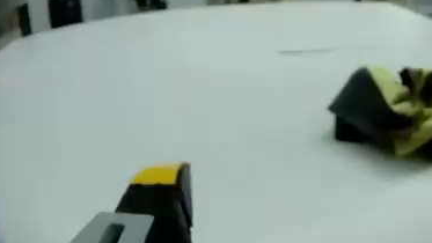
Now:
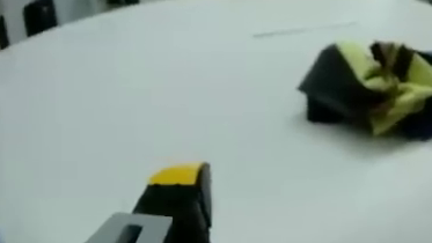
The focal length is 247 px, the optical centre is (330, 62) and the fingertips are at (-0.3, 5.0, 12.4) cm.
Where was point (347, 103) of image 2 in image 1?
[374, 125]
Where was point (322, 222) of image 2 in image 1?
[342, 237]
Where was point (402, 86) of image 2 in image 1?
[428, 111]
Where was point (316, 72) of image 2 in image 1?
[347, 94]
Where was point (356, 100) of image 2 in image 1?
[383, 122]
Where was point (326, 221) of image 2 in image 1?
[345, 236]
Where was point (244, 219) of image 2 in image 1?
[264, 229]
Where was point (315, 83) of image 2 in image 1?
[345, 105]
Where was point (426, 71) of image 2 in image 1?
out of view
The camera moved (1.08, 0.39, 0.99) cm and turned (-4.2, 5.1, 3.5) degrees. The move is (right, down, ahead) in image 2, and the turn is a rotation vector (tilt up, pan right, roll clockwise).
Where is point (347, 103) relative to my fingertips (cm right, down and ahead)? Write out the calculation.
Match in image 1: (374, 125)
Lens distortion: small
Corrected for the turn = (374, 125) rotated by (4.2, -5.1, -3.5) degrees = (354, 103)
Disparity in x = 354 - 347 = 7 px, too small to triangulate
Depth by eye ≈ 26.7 cm
Right of the camera = (x - centre x) * depth / focal length = (347 - 330) * 26.7 / 247 = 1.8 cm
Down from the camera = (y - centre y) * depth / focal length = (103 - 62) * 26.7 / 247 = 4.4 cm
Offset = (right, down, depth) - fingertips = (1.8, 4.4, 26.7) - (-0.3, 5.0, 12.4) = (2.1, -0.6, 14.3) cm
Between the fingers? no
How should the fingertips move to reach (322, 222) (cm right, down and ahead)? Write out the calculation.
Match in image 1: (342, 237)
Lens distortion: too large to triangulate
Depth by eye ≈ 17.5 cm
Right of the camera ≈ -0.6 cm
Down from the camera ≈ 13.5 cm
Offset = (right, down, depth) - fingertips = (-0.6, 13.5, 17.5) - (-0.3, 5.0, 12.4) = (-0.3, 8.5, 5.1) cm
Between the fingers? no
